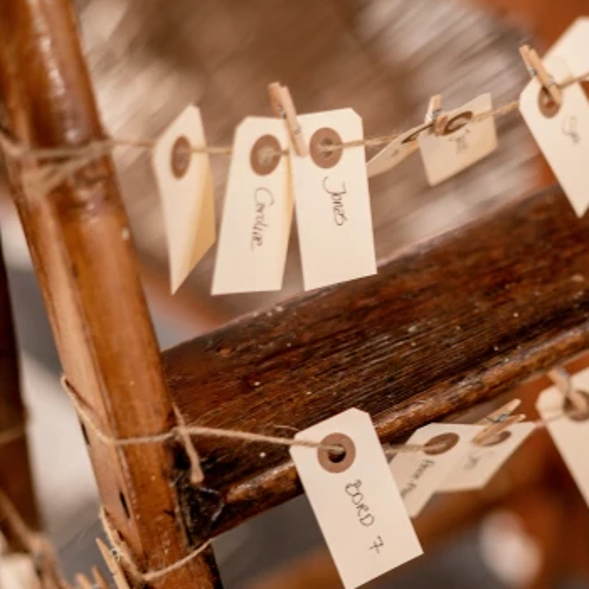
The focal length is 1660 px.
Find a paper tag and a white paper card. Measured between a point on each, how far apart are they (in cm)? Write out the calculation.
Paper tag: pixel (355, 498), depth ≈ 74.5 cm
White paper card: pixel (185, 192), depth ≈ 69.7 cm
Difference in the image plane ≈ 15.0 cm
Depth difference = 74.5 − 69.7 = 4.8 cm
Distance = √(difference in the image plane² + depth difference²) = √(15.0² + 4.8²) = 15.7 cm
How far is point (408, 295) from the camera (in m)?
0.795
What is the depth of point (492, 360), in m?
0.765
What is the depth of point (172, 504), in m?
0.707
